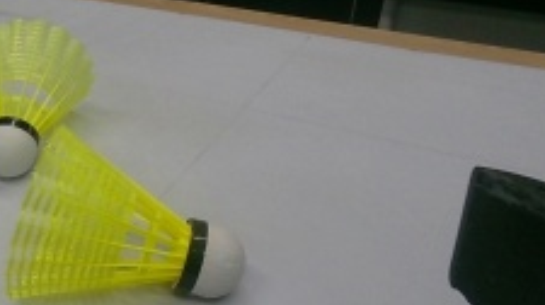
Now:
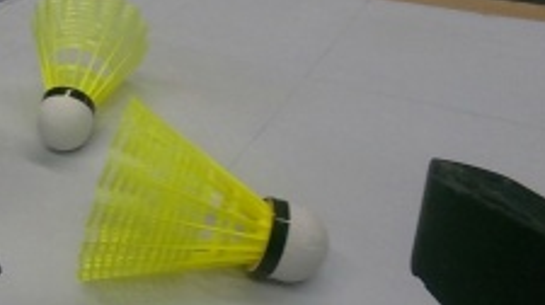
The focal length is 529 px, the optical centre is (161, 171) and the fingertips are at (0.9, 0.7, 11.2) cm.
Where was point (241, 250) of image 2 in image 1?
[162, 268]
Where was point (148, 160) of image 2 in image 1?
[71, 184]
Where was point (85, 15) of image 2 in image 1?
[31, 50]
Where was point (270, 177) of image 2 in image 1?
[202, 201]
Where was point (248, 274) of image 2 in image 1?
[172, 291]
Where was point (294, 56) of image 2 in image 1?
[234, 89]
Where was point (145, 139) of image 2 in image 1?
[69, 164]
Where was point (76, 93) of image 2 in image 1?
[20, 122]
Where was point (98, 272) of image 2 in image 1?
[26, 289]
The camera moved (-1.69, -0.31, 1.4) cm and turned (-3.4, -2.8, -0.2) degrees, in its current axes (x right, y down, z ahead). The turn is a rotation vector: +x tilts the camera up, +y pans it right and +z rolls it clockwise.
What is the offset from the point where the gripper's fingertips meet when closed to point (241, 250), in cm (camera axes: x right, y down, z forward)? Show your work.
Match in image 1: (162, 268)
Lens distortion: small
Corrected for the turn = (162, 268) rotated by (3.4, 2.8, 0.2) degrees = (187, 236)
Shift in x = 187 - 241 = -54 px
Pixels from centre = 187 - 161 = 26 px
Depth = (focal length × move right - pixels from centre × move ahead) / shift = (529 × (-1.69) - 26 × 1.4) / (-54) = (-894.01 - 36.4) / (-54) = -930.41 / (-54) = 17.2 cm
Right of the camera = (x - centre x) × depth / focal length = (241 - 161) × 17.2 / 529 = 2.6 cm
Down from the camera = (y - centre y) × depth / focal length = (250 - 171) × 17.2 / 529 = 2.6 cm
From the fingertips = (right, down, depth) - fingertips = (2.6, 2.6, 17.2) - (0.9, 0.7, 11.2) = (1.7, 1.9, 6.0) cm
Between the fingers? no
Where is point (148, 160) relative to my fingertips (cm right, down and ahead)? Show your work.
Match in image 1: (71, 184)
Lens distortion: small
Corrected for the turn = (71, 184) rotated by (3.4, 2.8, 0.2) degrees = (97, 152)
Shift in x = 97 - 148 = -51 px
Pixels from centre = 97 - 161 = -64 px
Depth = (focal length × move right - pixels from centre × move ahead) / shift = (529 × (-1.69) - (-64) × 1.4) / (-51) = (-894.01 - (-89.6)) / (-51) = -804.41 / (-51) = 15.8 cm
Right of the camera = (x - centre x) × depth / focal length = (148 - 161) × 15.8 / 529 = -0.4 cm
Down from the camera = (y - centre y) × depth / focal length = (160 - 171) × 15.8 / 529 = -0.3 cm
From the fingertips = (right, down, depth) - fingertips = (-0.4, -0.3, 15.8) - (0.9, 0.7, 11.2) = (-1.3, -1.0, 4.6) cm
Between the fingers? no
